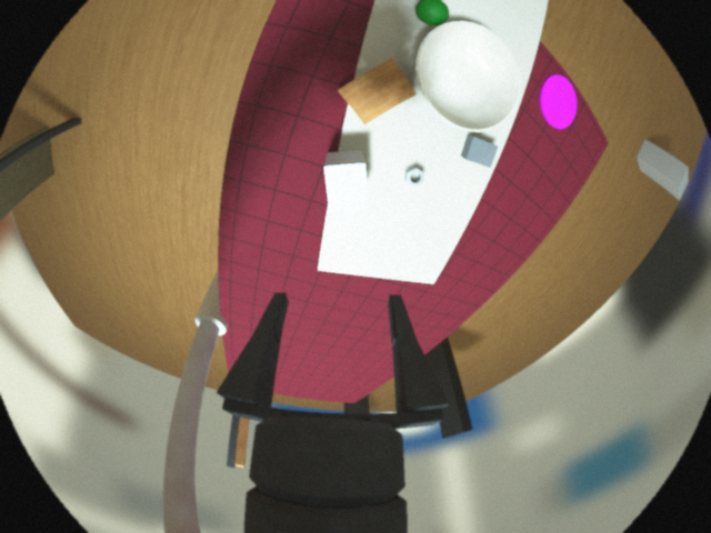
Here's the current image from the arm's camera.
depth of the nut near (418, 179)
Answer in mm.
approximately 311 mm
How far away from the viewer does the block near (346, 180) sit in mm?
approximately 253 mm
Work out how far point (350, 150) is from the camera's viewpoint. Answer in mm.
approximately 285 mm
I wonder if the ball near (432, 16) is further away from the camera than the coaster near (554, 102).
no
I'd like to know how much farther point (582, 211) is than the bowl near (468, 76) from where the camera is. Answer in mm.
approximately 945 mm
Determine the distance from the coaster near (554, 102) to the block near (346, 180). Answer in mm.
approximately 368 mm
